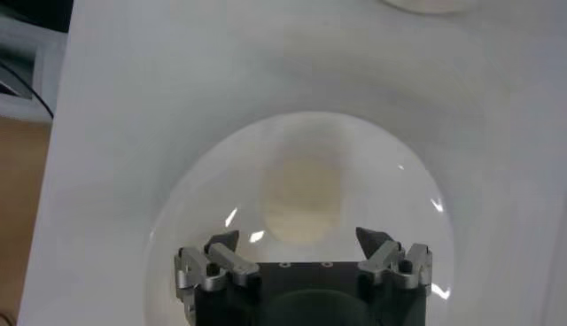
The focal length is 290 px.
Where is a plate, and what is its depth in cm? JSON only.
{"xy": [178, 230], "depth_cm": 25.7}
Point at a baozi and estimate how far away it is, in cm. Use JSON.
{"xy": [306, 199], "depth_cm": 28.8}
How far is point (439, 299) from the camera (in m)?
0.329
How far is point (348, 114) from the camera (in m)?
0.300
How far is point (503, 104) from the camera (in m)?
0.342
